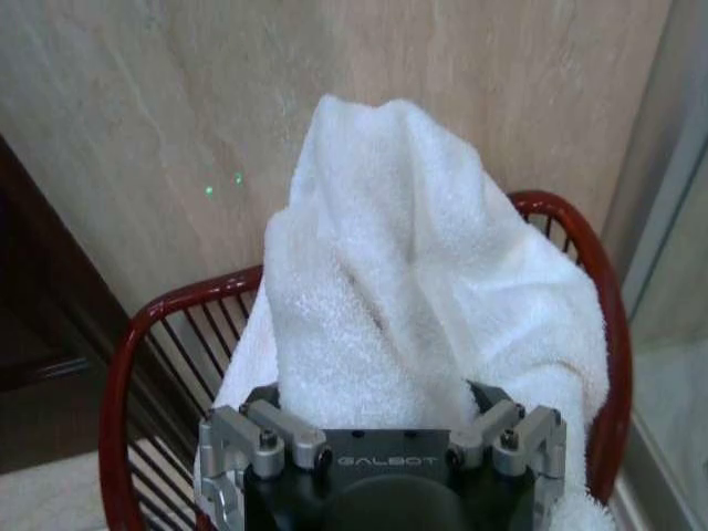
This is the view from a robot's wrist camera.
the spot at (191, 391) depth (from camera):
419 millimeters.
